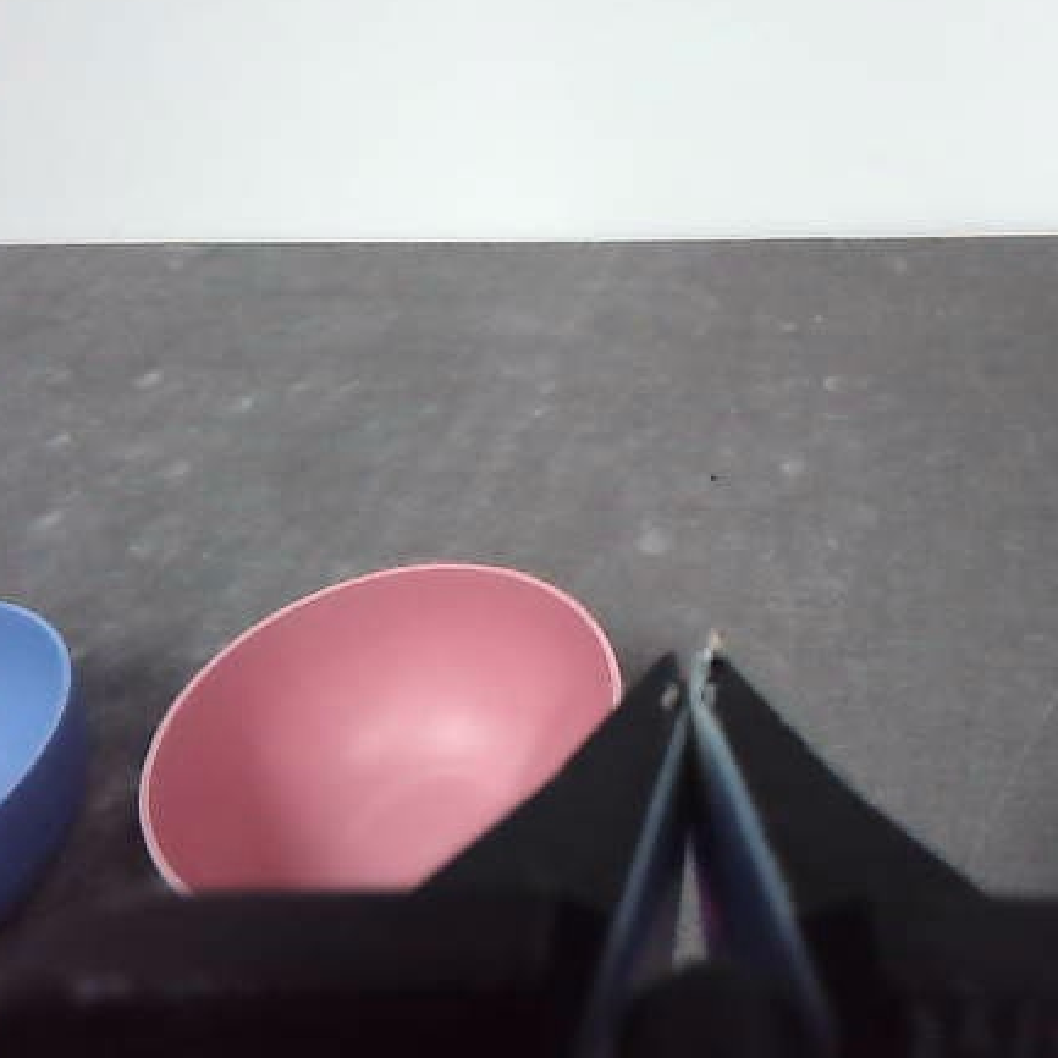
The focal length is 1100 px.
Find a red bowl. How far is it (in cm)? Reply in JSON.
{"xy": [343, 751], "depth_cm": 41.0}
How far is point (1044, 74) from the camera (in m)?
0.716
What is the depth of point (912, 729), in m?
0.426
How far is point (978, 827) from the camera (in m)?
0.389
